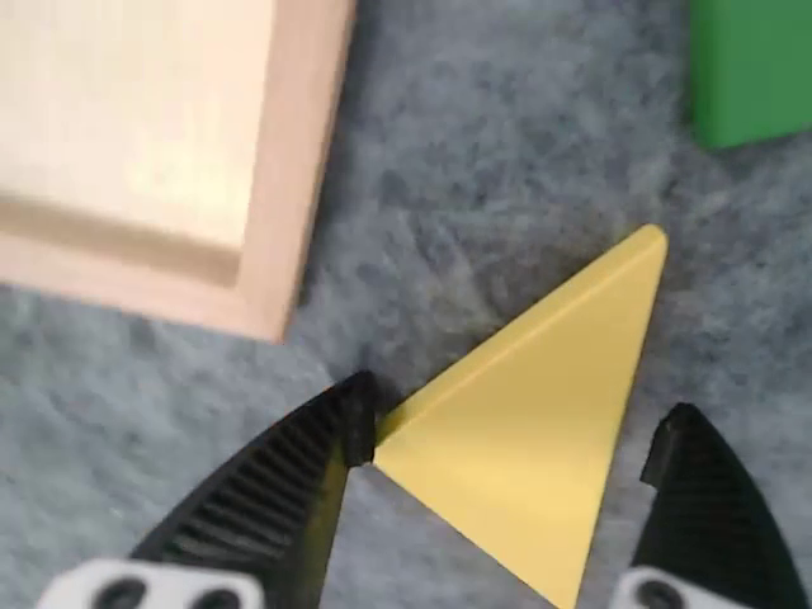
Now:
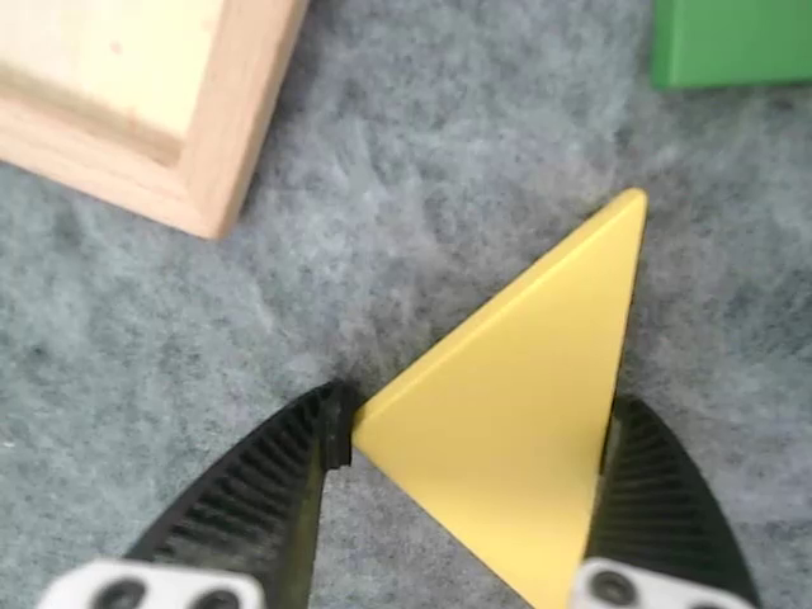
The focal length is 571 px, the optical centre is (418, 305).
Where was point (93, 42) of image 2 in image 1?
[137, 175]
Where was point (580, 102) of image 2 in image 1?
[620, 159]
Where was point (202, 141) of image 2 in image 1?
[258, 258]
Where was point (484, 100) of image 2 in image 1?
[522, 175]
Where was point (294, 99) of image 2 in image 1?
[337, 199]
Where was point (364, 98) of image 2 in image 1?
[404, 187]
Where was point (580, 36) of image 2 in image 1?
[615, 100]
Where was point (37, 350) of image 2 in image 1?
[131, 435]
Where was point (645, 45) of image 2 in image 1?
[684, 99]
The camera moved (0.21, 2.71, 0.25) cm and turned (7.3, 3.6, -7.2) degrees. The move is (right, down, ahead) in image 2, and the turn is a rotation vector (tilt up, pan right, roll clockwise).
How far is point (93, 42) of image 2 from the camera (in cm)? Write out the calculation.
In image 1: (137, 175)
Lens distortion: small
Corrected for the turn = (137, 175) rotated by (-7.3, -3.6, 7.2) degrees = (113, 210)
Parallax in y = 210 - 42 = 168 px
Pixels from centre = 210 - 305 = -95 px
Depth = (focal length * move down - pixels from centre * move ahead) / parallax = (571 * 2.71 - (-95) * 0.25) / 168 = (1547.41 - (-23.75)) / 168 = 1571.16 / 168 = 9.4 cm
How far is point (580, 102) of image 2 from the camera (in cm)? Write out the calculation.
In image 1: (620, 159)
Lens distortion: small
Corrected for the turn = (620, 159) rotated by (-7.3, -3.6, 7.2) degrees = (588, 259)
Parallax in y = 259 - 102 = 157 px
Pixels from centre = 259 - 305 = -46 px
Depth = (focal length * move down - pixels from centre * move ahead) / parallax = (571 * 2.71 - (-46) * 0.25) / 157 = (1547.41 - (-11.5)) / 157 = 1558.91 / 157 = 9.9 cm
